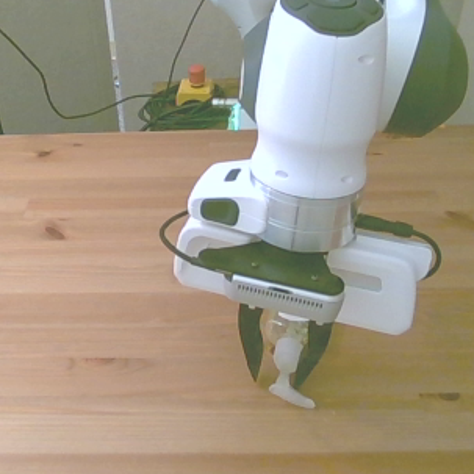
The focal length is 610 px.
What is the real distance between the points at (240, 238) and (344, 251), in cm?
8.0
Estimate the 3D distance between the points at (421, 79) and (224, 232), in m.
0.192
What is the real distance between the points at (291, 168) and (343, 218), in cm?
5.7
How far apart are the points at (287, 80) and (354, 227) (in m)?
0.134
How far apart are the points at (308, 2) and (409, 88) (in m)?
0.124
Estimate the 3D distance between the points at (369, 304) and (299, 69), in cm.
20.3
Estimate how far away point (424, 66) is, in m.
0.469
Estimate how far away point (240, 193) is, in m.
0.464
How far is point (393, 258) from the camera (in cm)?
45.8
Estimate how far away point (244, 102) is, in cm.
48.2
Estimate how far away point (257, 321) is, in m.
0.537
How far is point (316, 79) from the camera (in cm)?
39.2
